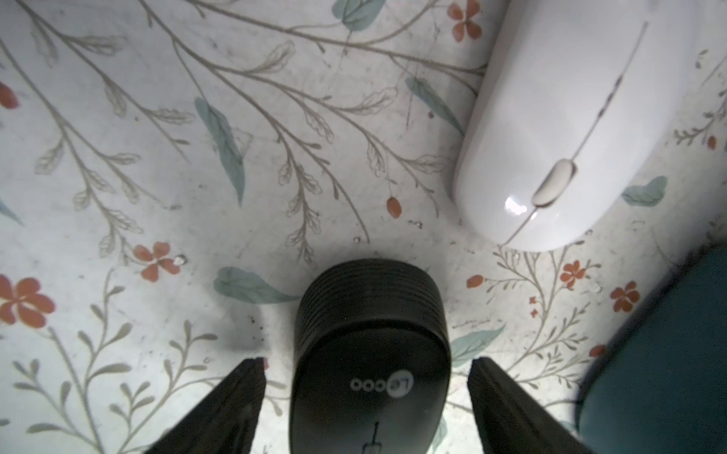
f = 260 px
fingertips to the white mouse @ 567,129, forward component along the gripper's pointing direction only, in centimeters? 2.0 centimeters or so.
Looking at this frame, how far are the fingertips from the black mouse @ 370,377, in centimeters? It measures 1.7 centimeters.
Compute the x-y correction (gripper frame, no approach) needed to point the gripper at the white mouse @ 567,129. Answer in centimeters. You'd move 6.2 centimeters to the right and 7.8 centimeters up.
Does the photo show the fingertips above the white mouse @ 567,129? No.
